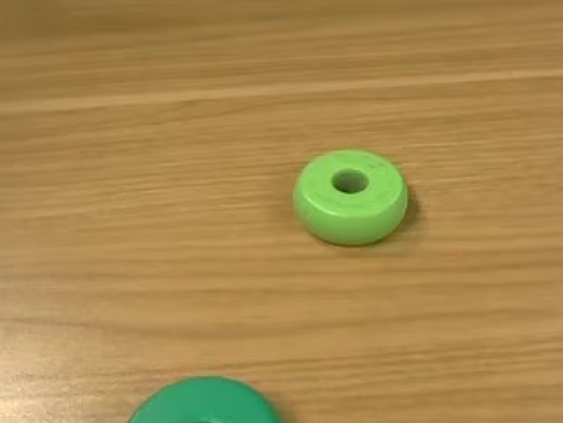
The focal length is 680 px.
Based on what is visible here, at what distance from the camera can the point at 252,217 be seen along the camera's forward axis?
330 millimetres

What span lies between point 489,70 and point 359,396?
0.25 meters

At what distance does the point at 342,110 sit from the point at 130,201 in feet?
0.44

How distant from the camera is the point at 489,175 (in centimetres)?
34.6

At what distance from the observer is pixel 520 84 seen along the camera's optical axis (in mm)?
407

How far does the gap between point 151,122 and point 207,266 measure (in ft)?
0.40

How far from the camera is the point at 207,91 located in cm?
41.5

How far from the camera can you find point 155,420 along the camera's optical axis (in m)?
0.23

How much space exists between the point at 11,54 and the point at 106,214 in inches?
7.67

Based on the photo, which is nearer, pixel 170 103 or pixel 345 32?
pixel 170 103

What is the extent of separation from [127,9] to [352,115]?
0.22 metres

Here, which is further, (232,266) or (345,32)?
(345,32)

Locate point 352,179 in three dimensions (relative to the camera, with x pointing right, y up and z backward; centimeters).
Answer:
(3.4, 1.6, -32.3)

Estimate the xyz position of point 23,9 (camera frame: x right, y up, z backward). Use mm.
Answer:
(-202, 158, -510)

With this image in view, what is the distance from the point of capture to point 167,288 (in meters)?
0.30

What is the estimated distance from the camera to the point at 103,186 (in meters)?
0.35

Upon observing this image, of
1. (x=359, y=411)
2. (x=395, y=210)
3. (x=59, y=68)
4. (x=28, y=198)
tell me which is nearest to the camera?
(x=359, y=411)

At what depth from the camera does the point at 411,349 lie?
0.890 feet

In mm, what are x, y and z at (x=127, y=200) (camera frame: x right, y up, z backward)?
(-78, 6, -342)

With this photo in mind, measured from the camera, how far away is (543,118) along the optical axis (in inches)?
14.97

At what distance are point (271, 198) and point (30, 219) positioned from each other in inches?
4.72

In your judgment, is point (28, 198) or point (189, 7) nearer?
point (28, 198)

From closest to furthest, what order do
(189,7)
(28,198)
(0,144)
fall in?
(28,198), (0,144), (189,7)
